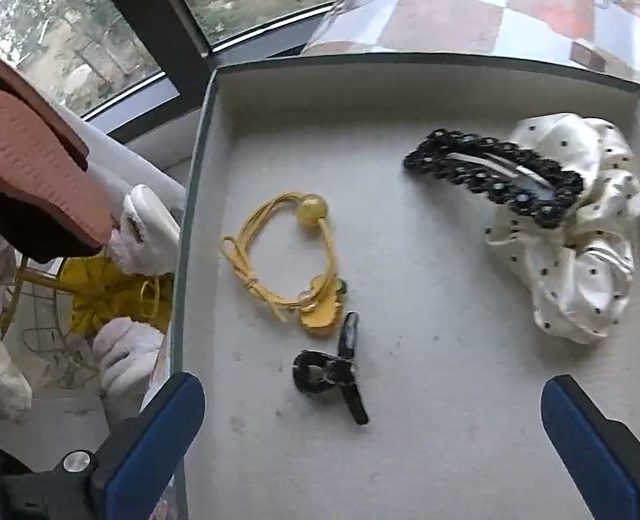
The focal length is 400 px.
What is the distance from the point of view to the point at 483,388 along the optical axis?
0.15m

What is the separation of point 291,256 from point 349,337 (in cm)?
4.6

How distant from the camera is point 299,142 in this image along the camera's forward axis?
0.625ft

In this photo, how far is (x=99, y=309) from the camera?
0.72 metres

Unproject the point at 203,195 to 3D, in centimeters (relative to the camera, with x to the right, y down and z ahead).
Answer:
(-5.0, -2.7, 16.7)

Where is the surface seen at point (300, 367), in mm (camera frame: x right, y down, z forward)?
(-8, 40, 147)

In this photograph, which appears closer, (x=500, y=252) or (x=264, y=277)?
(x=500, y=252)

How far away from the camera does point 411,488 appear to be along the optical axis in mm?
147

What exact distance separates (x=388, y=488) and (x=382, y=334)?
67 millimetres

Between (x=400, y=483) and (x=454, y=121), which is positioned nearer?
(x=400, y=483)

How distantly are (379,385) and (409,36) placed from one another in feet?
0.61

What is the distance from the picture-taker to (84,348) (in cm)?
76.5

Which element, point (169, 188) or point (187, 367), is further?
point (169, 188)

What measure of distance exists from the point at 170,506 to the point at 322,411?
101 millimetres

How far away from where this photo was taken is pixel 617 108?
0.491 feet

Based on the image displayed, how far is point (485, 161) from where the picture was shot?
0.15 meters

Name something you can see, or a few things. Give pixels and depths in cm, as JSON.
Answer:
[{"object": "tray", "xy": [208, 180], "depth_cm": 17.0}, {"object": "checked table", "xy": [497, 10], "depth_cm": 19.9}]

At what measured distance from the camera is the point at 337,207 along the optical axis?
18.0 centimetres
